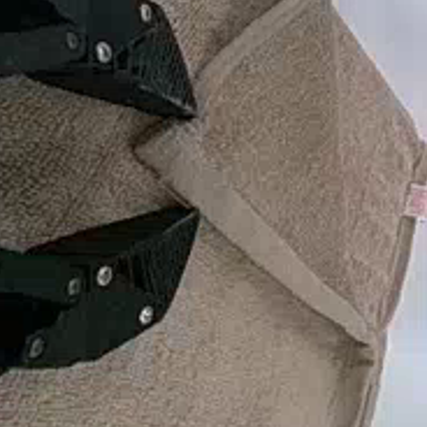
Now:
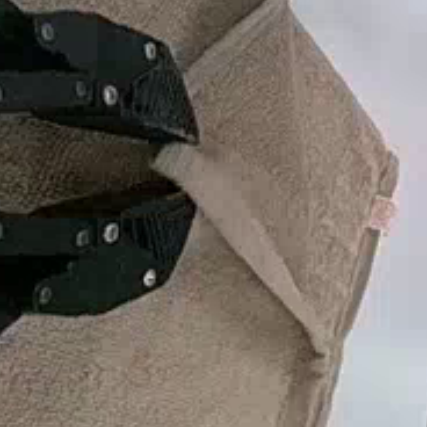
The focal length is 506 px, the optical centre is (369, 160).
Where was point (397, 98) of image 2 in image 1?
[426, 88]
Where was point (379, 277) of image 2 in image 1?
[417, 262]
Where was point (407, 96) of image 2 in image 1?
out of view
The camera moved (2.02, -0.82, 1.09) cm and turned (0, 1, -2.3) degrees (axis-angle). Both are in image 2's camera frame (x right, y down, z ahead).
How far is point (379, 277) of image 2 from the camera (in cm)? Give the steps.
In image 1: (417, 262)
Lens distortion: small
Without the rotation = (417, 262) rotated by (0, -1, 2.3) degrees = (404, 264)
Parallax in x = 404 - 379 = 25 px
Pixels from centre = 404 - 369 = 35 px
Depth = (focal length · move right - pixels from centre · move ahead) / parallax = (506 · 2.02 - 35 · 1.09) / 25 = (1022.12 - 38.15) / 25 = 983.97 / 25 = 39.4 cm
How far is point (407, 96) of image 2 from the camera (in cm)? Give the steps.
In image 1: out of view, so can't triangulate
Estimated depth ≈ 45.5 cm
